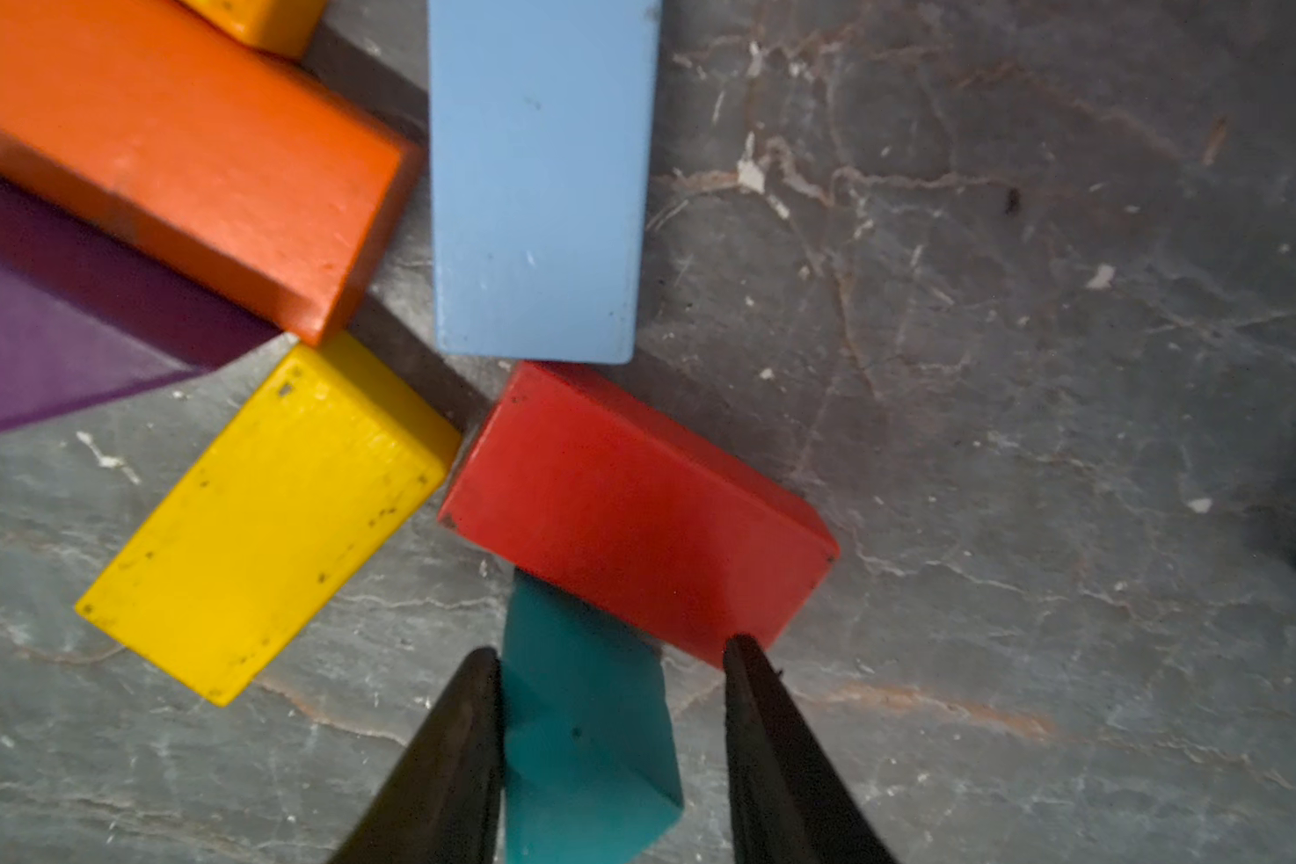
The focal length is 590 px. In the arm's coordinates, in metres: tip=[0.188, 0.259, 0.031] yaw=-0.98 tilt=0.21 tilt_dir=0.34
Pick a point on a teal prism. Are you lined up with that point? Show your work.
Teal prism: pixel (583, 745)
Going straight down, the gripper lands at: (614, 698)
Error right in the picture ≈ -0.004 m
Error up in the picture ≈ 0.003 m
Picture right, in the arm's axes = (cos(yaw), sin(yaw)) = (cos(-0.98), sin(-0.98)) = (0.557, -0.830)
Picture up, in the arm's axes = (-sin(yaw), cos(yaw)) = (0.830, 0.557)
Move = error right × picture right + error up × picture up = -0.004 × (0.557, -0.830) + 0.003 × (0.830, 0.557) = (0.000, 0.005) m
Goal = tip + move = (0.188, 0.259) + (0.000, 0.005) = (0.188, 0.264) m
Length of the move = √(0.000² + 0.005²) = 0.005 m
Lined up (within 0.02 m)? 0.005 < 0.02, so yes
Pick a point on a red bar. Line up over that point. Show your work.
Red bar: pixel (629, 508)
Going straight down, the gripper lands at: (614, 698)
Error right in the picture ≈ 0.003 m
Error up in the picture ≈ 0.028 m
Picture right, in the arm's axes = (cos(yaw), sin(yaw)) = (cos(-0.98), sin(-0.98)) = (0.557, -0.830)
Picture up, in the arm's axes = (-sin(yaw), cos(yaw)) = (0.830, 0.557)
Move = error right × picture right + error up × picture up = 0.003 × (0.557, -0.830) + 0.028 × (0.830, 0.557) = (0.025, 0.013) m
Goal = tip + move = (0.188, 0.259) + (0.025, 0.013) = (0.213, 0.272) m
Length of the move = √(0.025² + 0.013²) = 0.028 m
Lined up before moving (within 0.02 m)? 0.028 ≥ 0.02, so no
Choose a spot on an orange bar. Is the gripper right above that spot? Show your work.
Orange bar: pixel (128, 124)
Going straight down, the gripper lands at: (614, 698)
Error right in the picture ≈ -0.061 m
Error up in the picture ≈ 0.080 m
Picture right, in the arm's axes = (cos(yaw), sin(yaw)) = (cos(-0.98), sin(-0.98)) = (0.557, -0.830)
Picture up, in the arm's axes = (-sin(yaw), cos(yaw)) = (0.830, 0.557)
Move = error right × picture right + error up × picture up = -0.061 × (0.557, -0.830) + 0.080 × (0.830, 0.557) = (0.032, 0.095) m
Goal = tip + move = (0.188, 0.259) + (0.032, 0.095) = (0.220, 0.354) m
Length of the move = √(0.032² + 0.095²) = 0.100 m
Lined up (within 0.02 m)? 0.100 ≥ 0.02, so no
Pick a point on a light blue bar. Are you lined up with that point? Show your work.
Light blue bar: pixel (543, 106)
Going straight down, the gripper lands at: (614, 698)
Error right in the picture ≈ -0.009 m
Error up in the picture ≈ 0.083 m
Picture right, in the arm's axes = (cos(yaw), sin(yaw)) = (cos(-0.98), sin(-0.98)) = (0.557, -0.830)
Picture up, in the arm's axes = (-sin(yaw), cos(yaw)) = (0.830, 0.557)
Move = error right × picture right + error up × picture up = -0.009 × (0.557, -0.830) + 0.083 × (0.830, 0.557) = (0.064, 0.054) m
Goal = tip + move = (0.188, 0.259) + (0.064, 0.054) = (0.252, 0.313) m
Length of the move = √(0.064² + 0.054²) = 0.084 m
Lined up (within 0.02 m)? 0.084 ≥ 0.02, so no
